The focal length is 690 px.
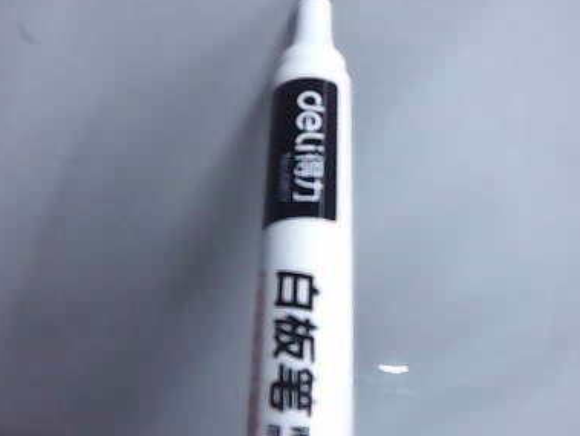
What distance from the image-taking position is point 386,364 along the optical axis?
0.231 meters

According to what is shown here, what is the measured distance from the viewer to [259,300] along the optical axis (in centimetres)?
10.5

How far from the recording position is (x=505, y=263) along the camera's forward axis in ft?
0.599

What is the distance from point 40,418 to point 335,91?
0.900 feet

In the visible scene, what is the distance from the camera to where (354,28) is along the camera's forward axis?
0.147m

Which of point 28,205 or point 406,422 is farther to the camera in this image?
point 406,422

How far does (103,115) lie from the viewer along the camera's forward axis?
18.7 centimetres

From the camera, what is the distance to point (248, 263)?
21.4 cm

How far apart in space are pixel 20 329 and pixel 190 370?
0.068 metres

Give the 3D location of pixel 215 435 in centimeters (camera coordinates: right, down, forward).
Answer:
(-3.1, 9.2, 30.1)

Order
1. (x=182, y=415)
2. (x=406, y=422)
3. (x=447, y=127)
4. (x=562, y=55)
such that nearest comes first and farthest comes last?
(x=562, y=55) → (x=447, y=127) → (x=406, y=422) → (x=182, y=415)

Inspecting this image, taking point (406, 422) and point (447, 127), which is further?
point (406, 422)

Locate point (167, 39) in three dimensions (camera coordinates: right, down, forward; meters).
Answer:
(-0.028, -0.041, 0.164)

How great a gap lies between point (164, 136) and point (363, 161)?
0.053m

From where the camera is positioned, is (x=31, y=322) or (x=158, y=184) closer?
(x=158, y=184)

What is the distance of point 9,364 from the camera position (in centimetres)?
30.6

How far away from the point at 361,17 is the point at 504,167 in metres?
0.049

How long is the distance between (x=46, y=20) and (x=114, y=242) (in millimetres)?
77

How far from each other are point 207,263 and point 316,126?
0.366 feet

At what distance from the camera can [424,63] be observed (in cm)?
14.8

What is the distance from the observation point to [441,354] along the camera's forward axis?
0.717ft

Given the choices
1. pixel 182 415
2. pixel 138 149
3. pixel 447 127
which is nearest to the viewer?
pixel 447 127

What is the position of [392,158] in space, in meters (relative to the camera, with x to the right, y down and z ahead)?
(0.025, -0.015, 0.168)
